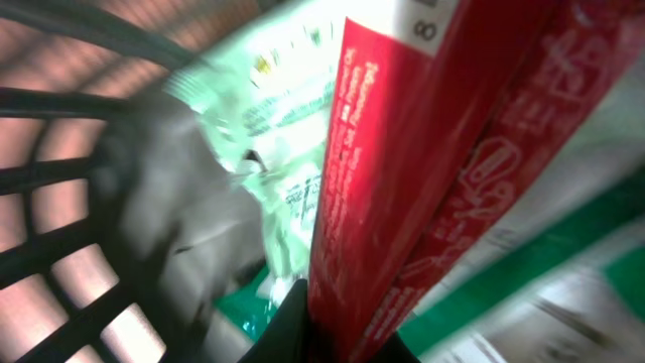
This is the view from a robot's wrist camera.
Input: Depth order question: does the surface at (300,288) come after the surface at (143,148) going away from the camera?
Output: no
Input: For the surface at (325,107) and the surface at (141,126), whose distance to the camera is larger?
Output: the surface at (141,126)
Input: What's the z-distance of the surface at (298,77) from the camera?
Output: 94 mm
Input: If I'm looking through this camera, how far away is the surface at (519,237)?
Output: 120 mm
Input: Not the pixel distance, the real one: how far is the surface at (519,237) from the surface at (141,126)?
Output: 147 mm
